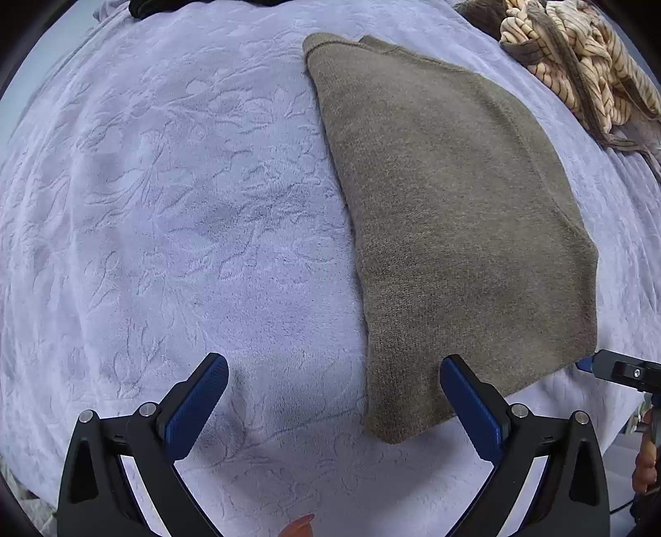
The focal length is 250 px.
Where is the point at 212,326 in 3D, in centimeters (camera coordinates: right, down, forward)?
(-6.9, 2.6, 13.5)

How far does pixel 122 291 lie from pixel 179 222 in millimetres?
63

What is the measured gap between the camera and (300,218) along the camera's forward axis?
149 millimetres

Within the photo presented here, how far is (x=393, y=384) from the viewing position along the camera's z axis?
12.2 centimetres

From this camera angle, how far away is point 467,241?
0.13 meters

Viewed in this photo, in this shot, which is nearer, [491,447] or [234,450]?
[491,447]

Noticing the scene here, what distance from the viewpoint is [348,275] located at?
147mm

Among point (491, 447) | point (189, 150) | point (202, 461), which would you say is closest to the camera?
point (491, 447)

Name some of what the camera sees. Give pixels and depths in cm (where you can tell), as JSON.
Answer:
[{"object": "olive-brown knitted garment", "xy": [454, 215], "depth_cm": 13.2}, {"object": "striped cream garment", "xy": [578, 70]}]

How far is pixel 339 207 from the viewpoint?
153 millimetres

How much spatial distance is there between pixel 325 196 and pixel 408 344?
10.0cm

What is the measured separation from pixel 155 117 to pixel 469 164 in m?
0.26

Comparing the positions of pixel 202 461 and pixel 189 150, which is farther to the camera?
pixel 189 150

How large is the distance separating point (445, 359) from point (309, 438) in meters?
0.09

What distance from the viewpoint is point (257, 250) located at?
5.67 inches

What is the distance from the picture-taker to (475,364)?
131 mm

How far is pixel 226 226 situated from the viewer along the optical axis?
0.471ft

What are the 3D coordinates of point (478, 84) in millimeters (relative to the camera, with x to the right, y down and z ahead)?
(146, -197, 166)
